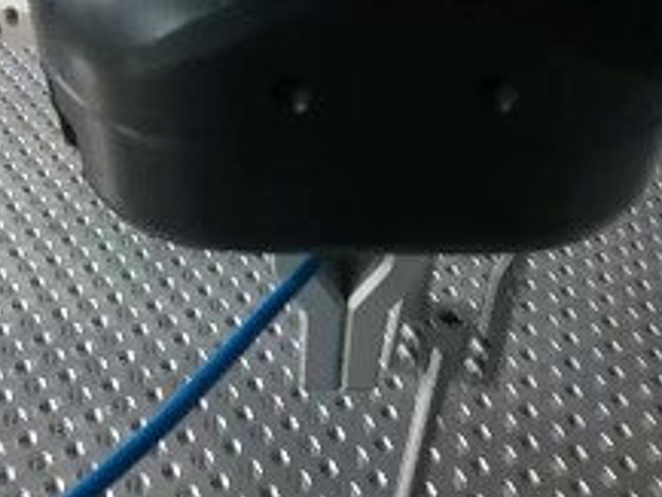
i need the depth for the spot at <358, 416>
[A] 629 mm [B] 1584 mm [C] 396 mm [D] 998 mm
[C]

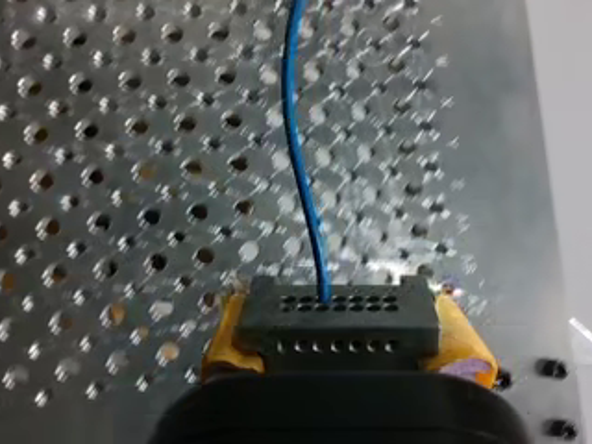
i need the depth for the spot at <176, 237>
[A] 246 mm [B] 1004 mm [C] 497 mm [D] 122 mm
[A]

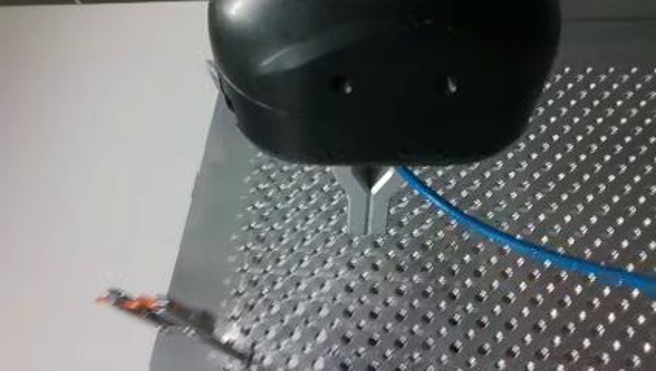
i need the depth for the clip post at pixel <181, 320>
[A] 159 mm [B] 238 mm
[B]

